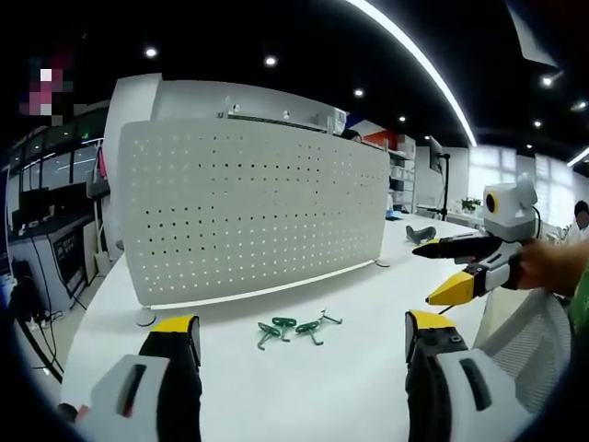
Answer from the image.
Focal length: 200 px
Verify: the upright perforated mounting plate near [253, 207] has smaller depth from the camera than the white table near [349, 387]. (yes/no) No
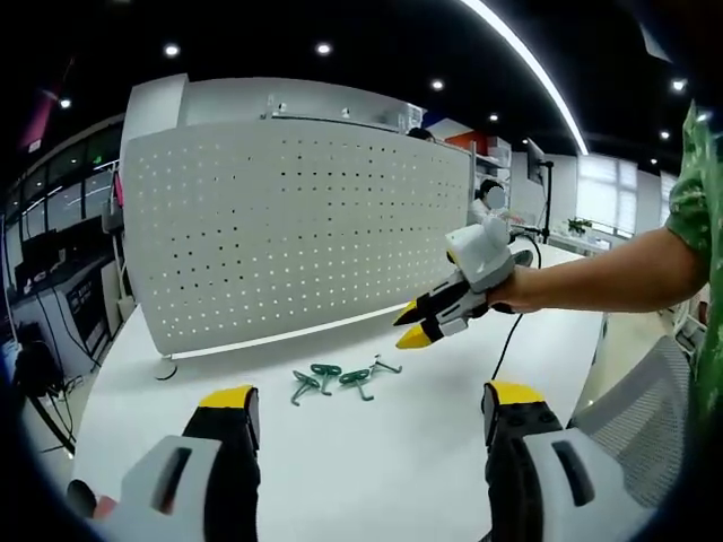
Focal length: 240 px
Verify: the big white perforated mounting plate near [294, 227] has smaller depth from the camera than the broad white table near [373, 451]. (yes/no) No
